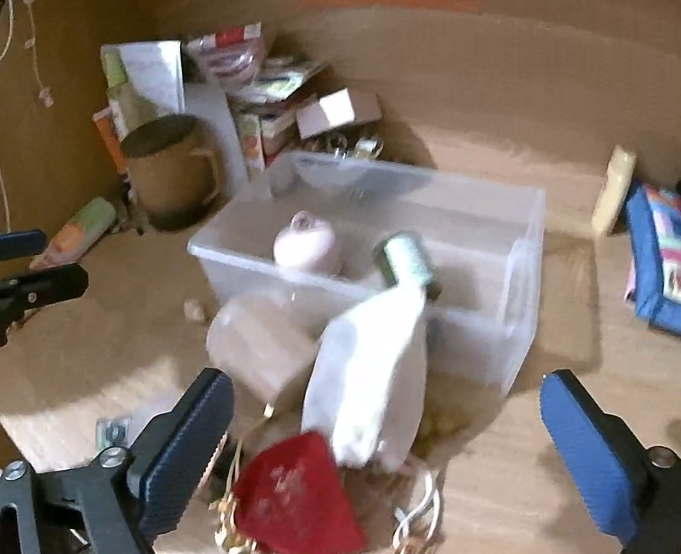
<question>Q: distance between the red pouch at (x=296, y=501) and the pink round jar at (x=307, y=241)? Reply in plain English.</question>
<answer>Best guess: 0.205 m.</answer>
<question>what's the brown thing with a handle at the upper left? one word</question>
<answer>Mug</answer>
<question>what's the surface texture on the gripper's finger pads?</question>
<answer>The blue pads have fine ridges on them.</answer>
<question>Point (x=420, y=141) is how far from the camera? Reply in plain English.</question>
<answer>It's roughly 0.434 m from the lens.</answer>
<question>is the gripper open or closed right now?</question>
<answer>It's open, with the two blue-padded fingers spread wide apart.</answer>
